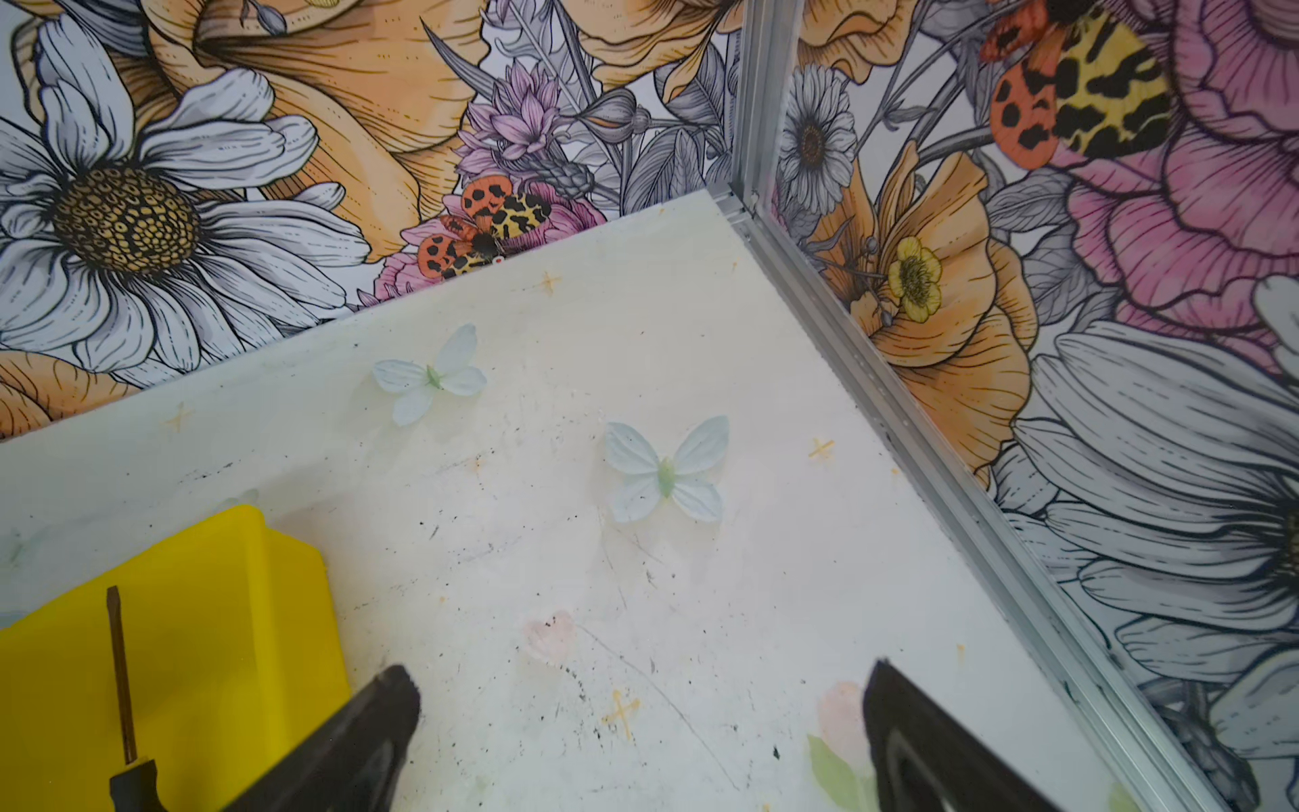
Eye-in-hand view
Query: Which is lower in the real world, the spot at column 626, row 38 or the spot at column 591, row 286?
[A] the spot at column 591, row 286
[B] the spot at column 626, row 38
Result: [A]
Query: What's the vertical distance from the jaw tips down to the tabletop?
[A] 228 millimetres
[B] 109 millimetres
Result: [A]
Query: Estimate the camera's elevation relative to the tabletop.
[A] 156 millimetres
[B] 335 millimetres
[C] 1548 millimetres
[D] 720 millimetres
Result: [B]
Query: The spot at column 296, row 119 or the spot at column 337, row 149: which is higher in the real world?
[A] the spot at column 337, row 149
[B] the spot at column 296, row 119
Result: [B]
